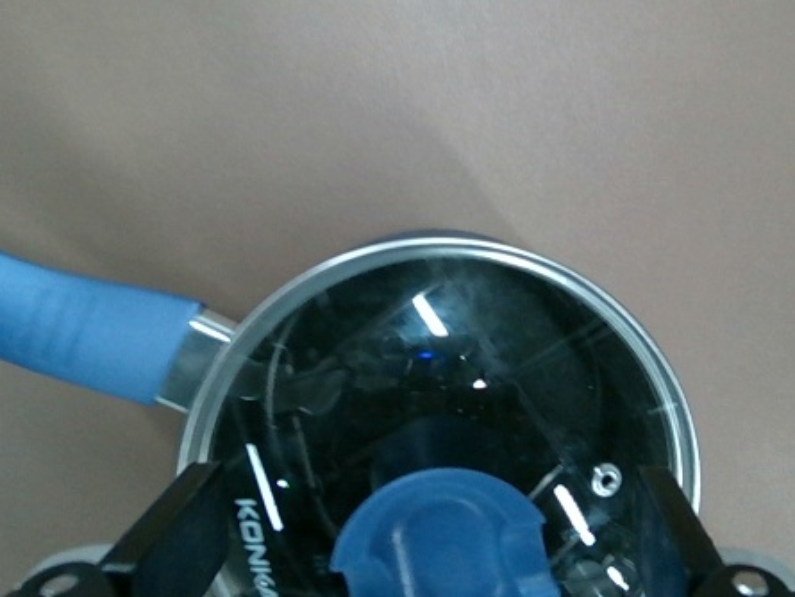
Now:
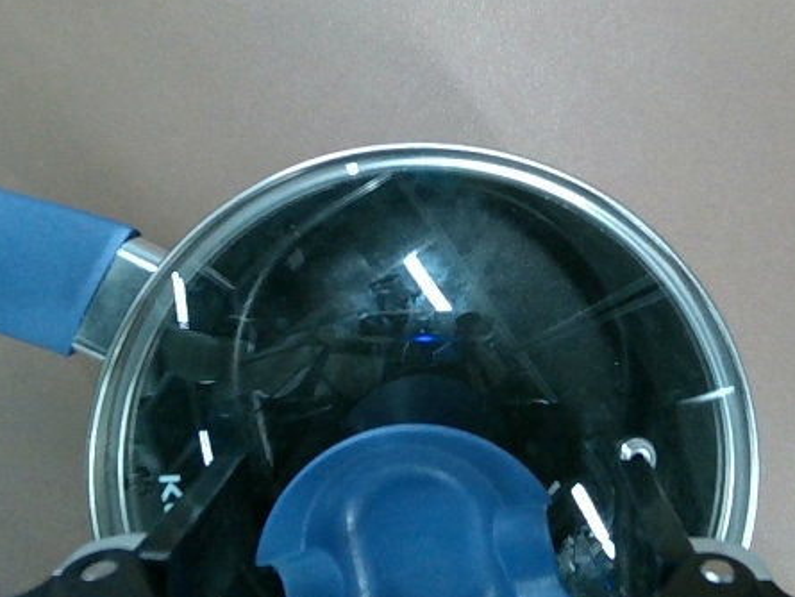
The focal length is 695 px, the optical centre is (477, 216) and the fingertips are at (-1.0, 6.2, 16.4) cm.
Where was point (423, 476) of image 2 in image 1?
[450, 503]
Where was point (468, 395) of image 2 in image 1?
[474, 425]
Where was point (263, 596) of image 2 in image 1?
[305, 580]
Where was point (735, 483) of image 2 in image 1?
[682, 483]
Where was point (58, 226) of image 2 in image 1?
[144, 307]
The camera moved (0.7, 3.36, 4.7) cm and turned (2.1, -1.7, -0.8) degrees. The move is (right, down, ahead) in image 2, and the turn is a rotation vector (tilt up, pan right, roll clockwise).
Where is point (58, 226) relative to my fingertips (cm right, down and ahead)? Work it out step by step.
In image 1: (144, 307)
Lens distortion: small
Corrected for the turn = (144, 307) rotated by (-2.1, 1.7, 0.8) degrees = (166, 327)
Shift in x = 166 - 58 = 108 px
Pixels from centre = 166 - 477 = -311 px
Depth = (focal length * move right - pixels from centre * move ahead) / shift = (695 * 0.7 - (-311) * 4.7) / 108 = (486.5 - (-1461.7)) / 108 = 1948.2 / 108 = 18.0 cm
Right of the camera = (x - centre x) * depth / focal length = (58 - 477) * 18.0 / 695 = -10.9 cm
Down from the camera = (y - centre y) * depth / focal length = (226 - 216) * 18.0 / 695 = 0.3 cm
Offset = (right, down, depth) - fingertips = (-10.9, 0.3, 18.0) - (-1.0, 6.2, 16.4) = (-9.9, -5.9, 1.6) cm
Is that point where the fingertips would close? no
